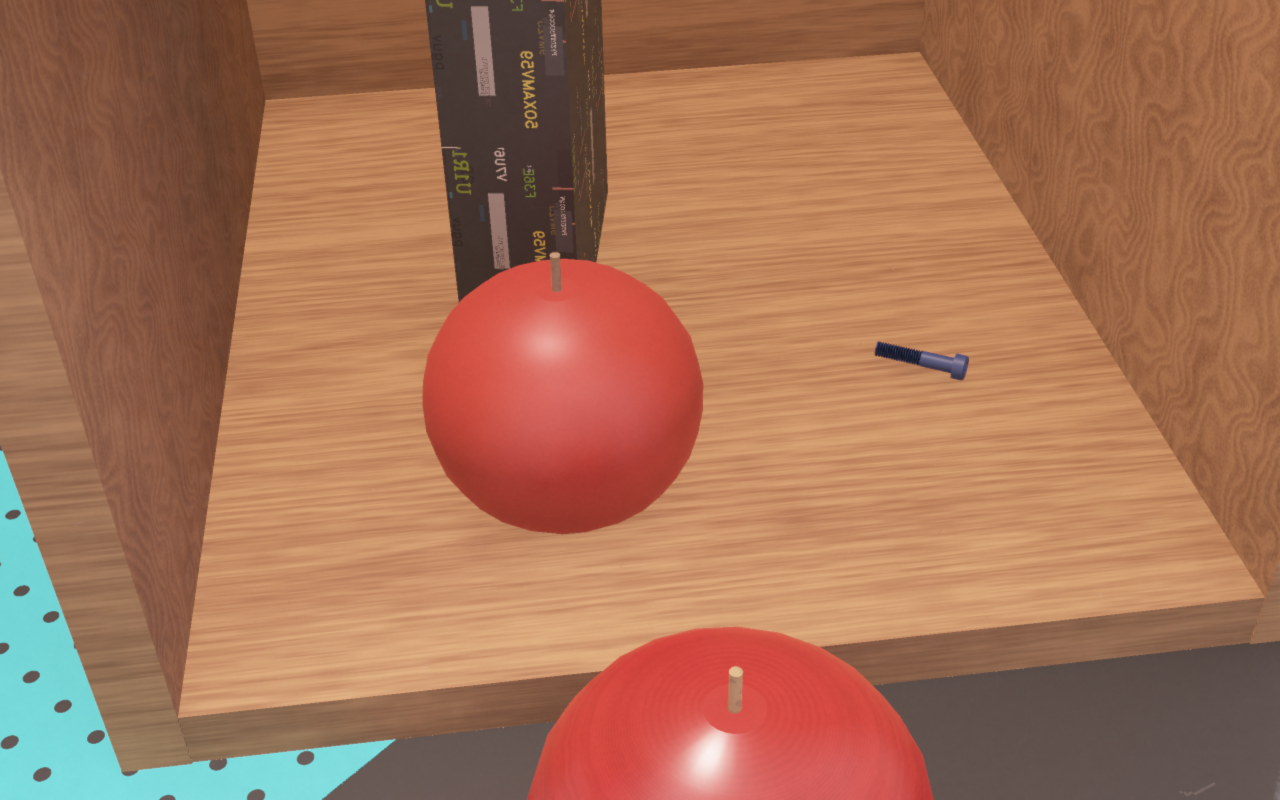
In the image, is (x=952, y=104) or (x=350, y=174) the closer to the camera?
(x=350, y=174)

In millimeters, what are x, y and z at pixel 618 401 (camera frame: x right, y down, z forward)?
(-5, 0, 359)

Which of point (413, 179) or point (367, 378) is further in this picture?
point (413, 179)

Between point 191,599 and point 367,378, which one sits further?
point 367,378

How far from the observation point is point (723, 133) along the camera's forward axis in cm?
57.3

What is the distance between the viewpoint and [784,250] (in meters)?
0.508

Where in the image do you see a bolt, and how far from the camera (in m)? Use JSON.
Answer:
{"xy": [925, 359], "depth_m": 0.450}

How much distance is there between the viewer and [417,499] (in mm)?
412

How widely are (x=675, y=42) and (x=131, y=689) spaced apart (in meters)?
0.364

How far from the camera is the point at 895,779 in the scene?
0.278 meters

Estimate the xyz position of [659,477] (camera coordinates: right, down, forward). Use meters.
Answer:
(0.005, 0.019, 0.375)

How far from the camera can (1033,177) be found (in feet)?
1.673

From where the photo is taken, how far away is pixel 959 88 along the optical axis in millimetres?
579

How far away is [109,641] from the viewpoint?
33.5 centimetres

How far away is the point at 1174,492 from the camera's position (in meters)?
0.410

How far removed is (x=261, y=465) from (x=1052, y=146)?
0.272 meters

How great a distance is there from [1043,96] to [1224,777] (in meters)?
0.235

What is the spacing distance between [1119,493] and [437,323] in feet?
0.702
